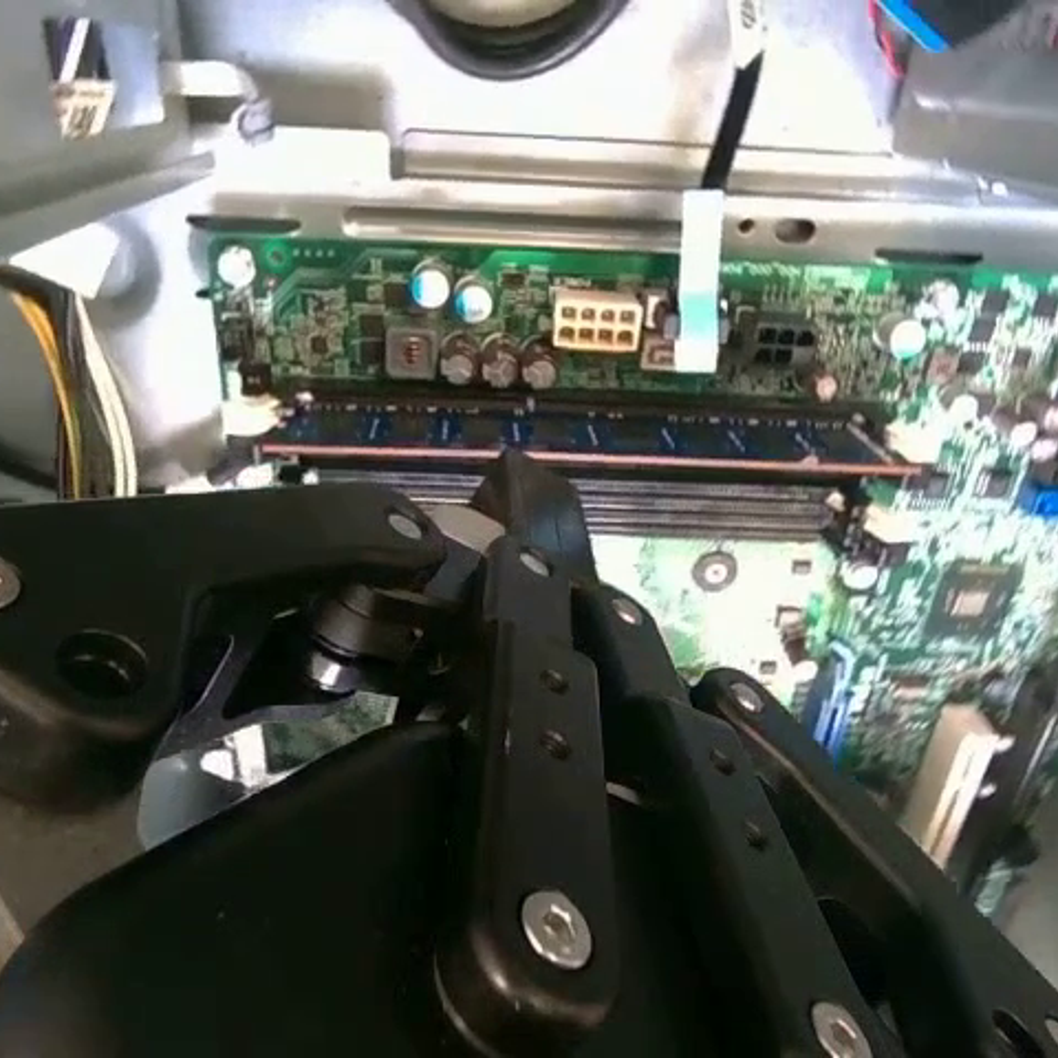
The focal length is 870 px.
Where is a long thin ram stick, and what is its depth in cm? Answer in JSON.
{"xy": [565, 437], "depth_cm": 18.4}
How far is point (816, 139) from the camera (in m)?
0.19
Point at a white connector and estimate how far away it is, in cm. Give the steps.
Location: (598, 325)
Opposite edges: (552, 318), (642, 323)
Size in pixels = √((642 - 552)² + (323 - 318)²) = 90 px
True size ≈ 1.9 cm
Depth = focal length · true size / size in pixels = 870 · 1.9 / 90 = 18.4 cm
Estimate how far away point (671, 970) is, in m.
0.07
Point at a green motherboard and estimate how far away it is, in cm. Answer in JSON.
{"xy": [940, 441], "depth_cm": 21.2}
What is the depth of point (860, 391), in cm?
20.6
